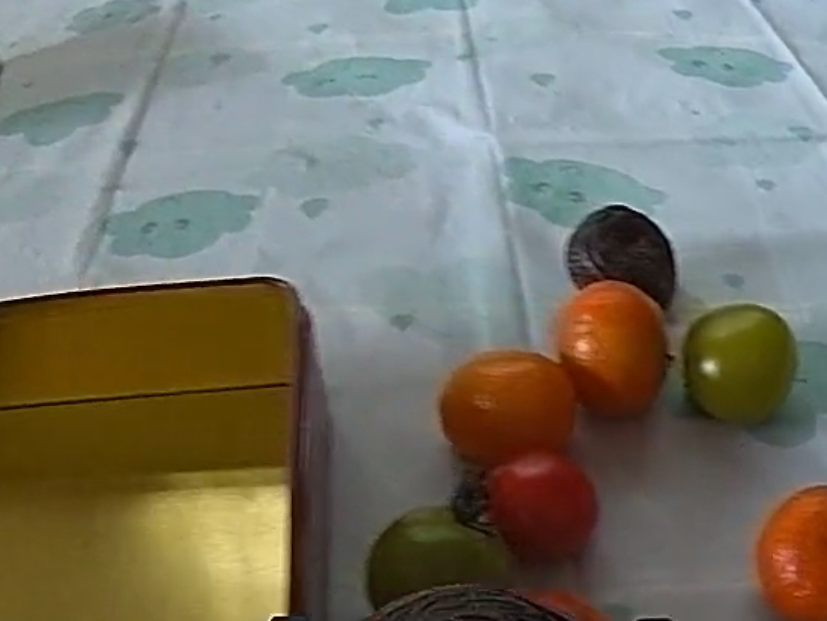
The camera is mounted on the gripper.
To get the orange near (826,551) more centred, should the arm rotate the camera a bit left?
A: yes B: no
B: no

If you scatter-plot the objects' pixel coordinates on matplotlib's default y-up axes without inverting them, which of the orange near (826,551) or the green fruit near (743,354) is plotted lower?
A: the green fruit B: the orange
A: the green fruit

